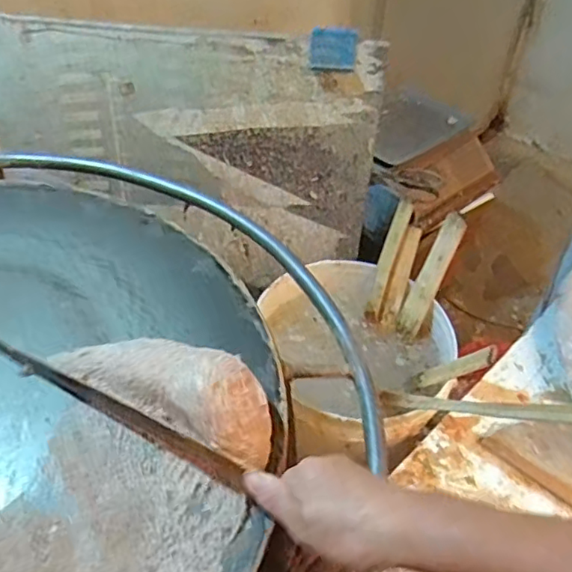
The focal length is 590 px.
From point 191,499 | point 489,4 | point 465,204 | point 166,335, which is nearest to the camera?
point 191,499

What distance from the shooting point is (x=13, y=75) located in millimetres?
862

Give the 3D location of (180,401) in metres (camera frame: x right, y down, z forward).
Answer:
(-0.079, 0.087, 0.442)

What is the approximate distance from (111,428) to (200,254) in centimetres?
22.7

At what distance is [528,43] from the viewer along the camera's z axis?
7.504 ft

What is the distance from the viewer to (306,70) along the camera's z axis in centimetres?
87.0

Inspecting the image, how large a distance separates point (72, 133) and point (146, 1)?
34.0 centimetres

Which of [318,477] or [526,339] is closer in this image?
[318,477]

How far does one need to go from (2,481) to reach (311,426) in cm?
37.7

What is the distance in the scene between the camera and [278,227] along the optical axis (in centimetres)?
102.4

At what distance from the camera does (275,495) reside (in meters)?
0.40

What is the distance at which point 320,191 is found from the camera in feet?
3.23

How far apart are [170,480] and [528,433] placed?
462 mm

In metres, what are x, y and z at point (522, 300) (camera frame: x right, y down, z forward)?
(0.724, 0.045, 1.788)

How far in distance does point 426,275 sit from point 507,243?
3.686 feet

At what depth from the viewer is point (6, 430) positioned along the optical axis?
1.571 ft

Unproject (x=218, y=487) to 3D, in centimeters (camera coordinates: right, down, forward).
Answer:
(-5.3, 15.7, 45.4)

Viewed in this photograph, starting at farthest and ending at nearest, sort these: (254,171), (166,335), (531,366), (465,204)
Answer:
(465,204) > (254,171) > (531,366) > (166,335)

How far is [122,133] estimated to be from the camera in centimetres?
92.4

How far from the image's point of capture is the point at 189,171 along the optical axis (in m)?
0.96

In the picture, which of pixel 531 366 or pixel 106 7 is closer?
pixel 531 366

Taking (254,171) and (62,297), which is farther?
(254,171)

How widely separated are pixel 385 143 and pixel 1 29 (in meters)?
0.88
